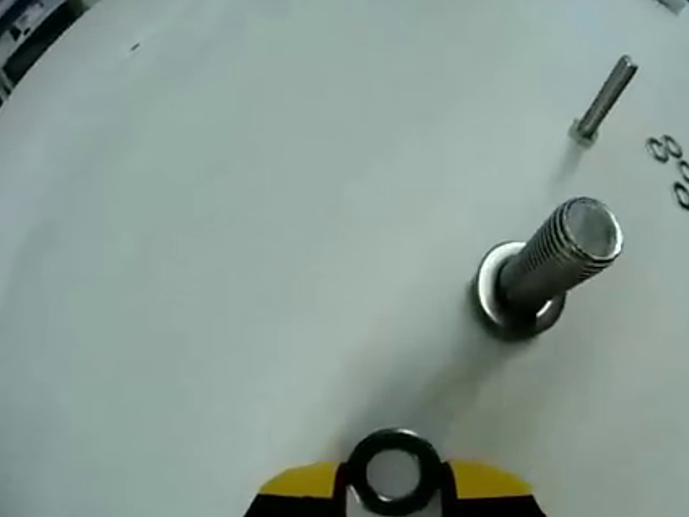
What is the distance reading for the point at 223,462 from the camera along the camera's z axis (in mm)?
126

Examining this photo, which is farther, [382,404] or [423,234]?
[423,234]

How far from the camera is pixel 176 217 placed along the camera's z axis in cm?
17.2

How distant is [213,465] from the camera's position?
0.413ft

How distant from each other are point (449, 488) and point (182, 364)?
12.7cm

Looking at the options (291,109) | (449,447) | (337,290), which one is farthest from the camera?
(291,109)

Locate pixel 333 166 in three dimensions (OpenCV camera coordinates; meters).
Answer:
(-0.006, -0.046, 0.166)

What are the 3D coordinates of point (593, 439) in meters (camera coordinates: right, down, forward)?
(0.108, 0.076, 0.104)

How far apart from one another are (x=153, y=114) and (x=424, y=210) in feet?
0.683

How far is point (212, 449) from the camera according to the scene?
129mm

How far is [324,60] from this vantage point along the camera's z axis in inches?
7.85

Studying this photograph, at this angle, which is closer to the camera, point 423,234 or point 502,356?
point 502,356

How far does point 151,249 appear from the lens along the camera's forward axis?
0.168 m

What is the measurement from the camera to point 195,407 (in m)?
0.136

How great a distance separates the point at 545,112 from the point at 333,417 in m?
0.198

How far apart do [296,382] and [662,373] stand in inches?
6.96

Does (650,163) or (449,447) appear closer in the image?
(449,447)

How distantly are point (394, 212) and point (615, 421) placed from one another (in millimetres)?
142

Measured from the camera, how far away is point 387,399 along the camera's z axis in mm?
126

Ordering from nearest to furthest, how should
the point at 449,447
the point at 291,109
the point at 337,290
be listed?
the point at 449,447
the point at 337,290
the point at 291,109

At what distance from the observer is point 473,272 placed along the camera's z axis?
138 mm

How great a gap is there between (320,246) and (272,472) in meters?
0.101

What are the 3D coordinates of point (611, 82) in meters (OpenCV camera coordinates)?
(0.114, -0.088, 0.106)
